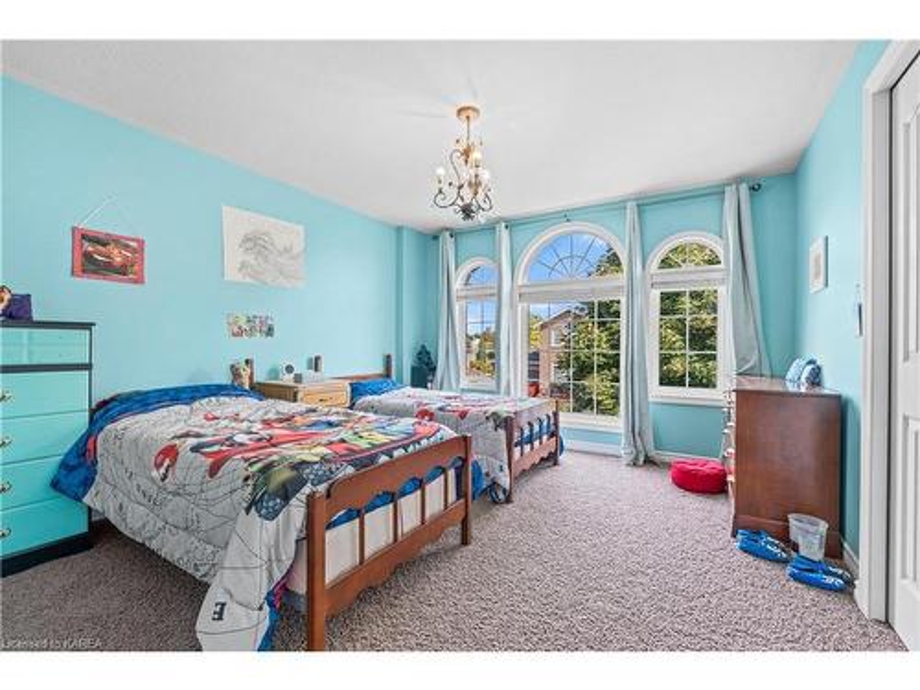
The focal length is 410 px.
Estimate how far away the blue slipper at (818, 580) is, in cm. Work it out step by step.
Edges: (787, 570), (848, 587)
Real span parallel to the image plane: about 30.8 cm
Span in the image = sqrt((848 - 787)^2 + (587 - 570)^2) = 63 px
Depth = focal length * real span / span in the image = 410 * 30.8 / 63 = 200.4 cm
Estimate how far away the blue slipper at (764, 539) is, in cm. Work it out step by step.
Edges: (734, 538), (785, 544)
Real span parallel to the image plane: about 29.5 cm
Span in the image = sqrt((785 - 734)^2 + (544 - 538)^2) = 51 px
Depth = focal length * real span / span in the image = 410 * 29.5 / 51 = 237.2 cm
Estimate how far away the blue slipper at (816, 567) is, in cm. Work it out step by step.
Edges: (791, 560), (852, 577)
Real span parallel to the image plane: about 32.0 cm
Span in the image = sqrt((852 - 791)^2 + (577 - 560)^2) = 63 px
Depth = focal length * real span / span in the image = 410 * 32.0 / 63 = 208.3 cm
